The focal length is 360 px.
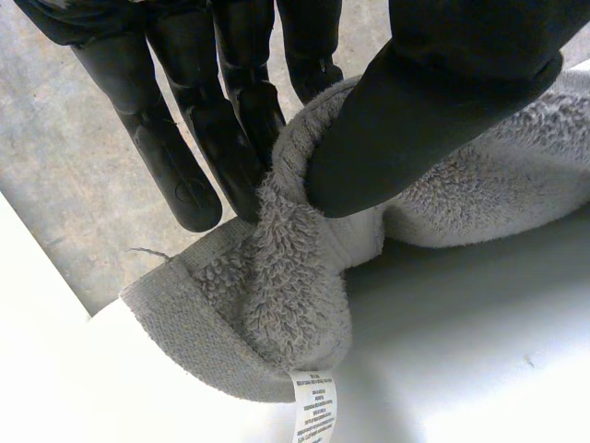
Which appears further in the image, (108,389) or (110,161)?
(110,161)

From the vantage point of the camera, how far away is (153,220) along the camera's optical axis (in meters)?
0.630

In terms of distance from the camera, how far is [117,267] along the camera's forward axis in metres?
0.634

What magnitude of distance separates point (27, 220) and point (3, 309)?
188 millimetres

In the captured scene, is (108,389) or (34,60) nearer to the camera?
(108,389)

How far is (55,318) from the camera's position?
0.535 metres

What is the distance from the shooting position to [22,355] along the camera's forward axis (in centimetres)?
44.4

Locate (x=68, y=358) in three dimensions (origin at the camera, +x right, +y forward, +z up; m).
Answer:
(-0.317, 0.501, -0.187)

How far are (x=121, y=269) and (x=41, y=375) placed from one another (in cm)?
21.4

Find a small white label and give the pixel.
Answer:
(313, 406)

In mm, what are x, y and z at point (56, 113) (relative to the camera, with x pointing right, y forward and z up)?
(-376, 563, 174)

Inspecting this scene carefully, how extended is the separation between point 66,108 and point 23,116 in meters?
0.063

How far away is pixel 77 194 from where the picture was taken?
1.950 ft

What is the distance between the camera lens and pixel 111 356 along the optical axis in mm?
461

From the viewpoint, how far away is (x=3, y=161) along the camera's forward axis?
56.1 centimetres

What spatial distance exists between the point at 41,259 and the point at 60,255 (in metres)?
0.033

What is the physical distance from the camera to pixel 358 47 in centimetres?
64.6
